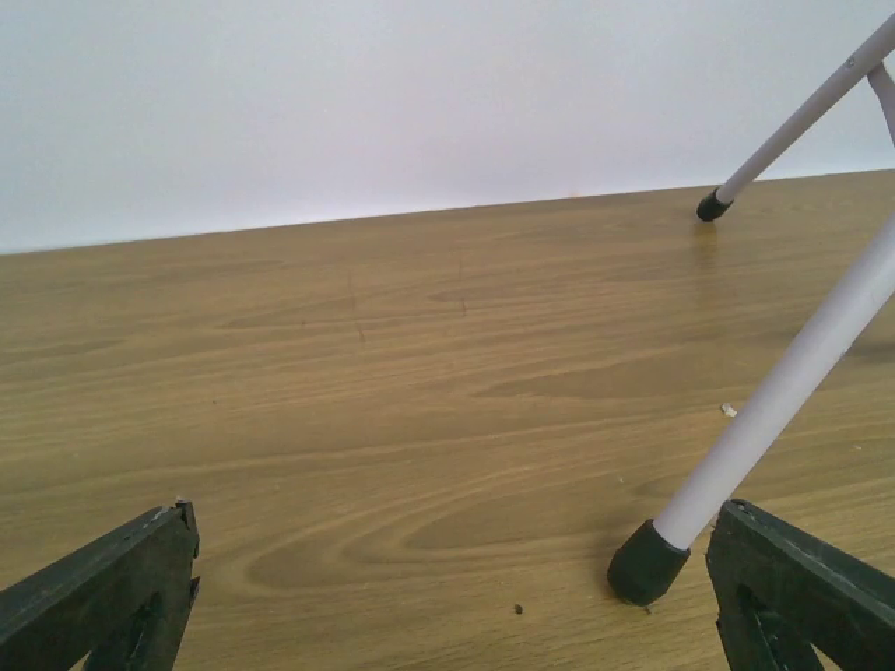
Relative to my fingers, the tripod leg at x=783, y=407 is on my right.
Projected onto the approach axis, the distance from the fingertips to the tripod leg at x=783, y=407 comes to 7 centimetres.
